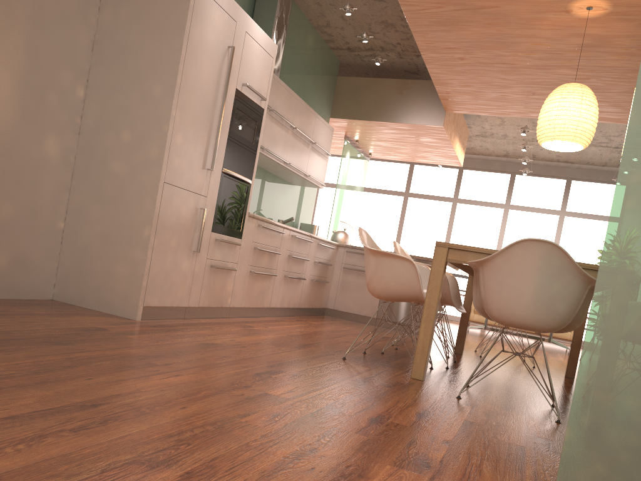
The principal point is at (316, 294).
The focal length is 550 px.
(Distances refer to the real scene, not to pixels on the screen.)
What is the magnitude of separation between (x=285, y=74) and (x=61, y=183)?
3355 mm

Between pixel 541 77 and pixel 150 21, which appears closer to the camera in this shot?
pixel 150 21

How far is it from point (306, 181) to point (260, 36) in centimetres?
238

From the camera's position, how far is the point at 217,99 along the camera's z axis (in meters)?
3.90

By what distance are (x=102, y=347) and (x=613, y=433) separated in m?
2.05

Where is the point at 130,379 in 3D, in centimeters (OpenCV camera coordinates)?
(-69, 32, 205)

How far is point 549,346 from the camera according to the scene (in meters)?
8.93

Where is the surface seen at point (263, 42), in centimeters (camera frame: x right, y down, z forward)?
(-41, -197, 433)

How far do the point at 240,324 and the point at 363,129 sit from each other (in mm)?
4607

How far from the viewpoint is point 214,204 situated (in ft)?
13.5

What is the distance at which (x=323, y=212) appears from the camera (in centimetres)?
1233

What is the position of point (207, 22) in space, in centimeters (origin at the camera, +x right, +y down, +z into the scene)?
(-72, -179, 364)

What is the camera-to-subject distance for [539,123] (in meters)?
4.13

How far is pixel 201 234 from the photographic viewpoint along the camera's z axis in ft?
12.9

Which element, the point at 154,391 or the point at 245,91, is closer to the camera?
the point at 154,391

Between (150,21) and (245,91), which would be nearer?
(150,21)

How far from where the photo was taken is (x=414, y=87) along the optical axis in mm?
7187

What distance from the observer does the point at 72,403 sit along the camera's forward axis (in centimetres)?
165

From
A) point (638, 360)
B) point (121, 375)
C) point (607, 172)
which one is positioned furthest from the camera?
point (607, 172)

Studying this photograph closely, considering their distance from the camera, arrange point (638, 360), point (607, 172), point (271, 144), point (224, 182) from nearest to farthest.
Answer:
point (638, 360) → point (224, 182) → point (271, 144) → point (607, 172)

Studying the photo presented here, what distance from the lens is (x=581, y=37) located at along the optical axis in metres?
4.54

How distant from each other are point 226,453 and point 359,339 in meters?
3.41

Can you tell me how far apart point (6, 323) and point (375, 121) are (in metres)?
5.78
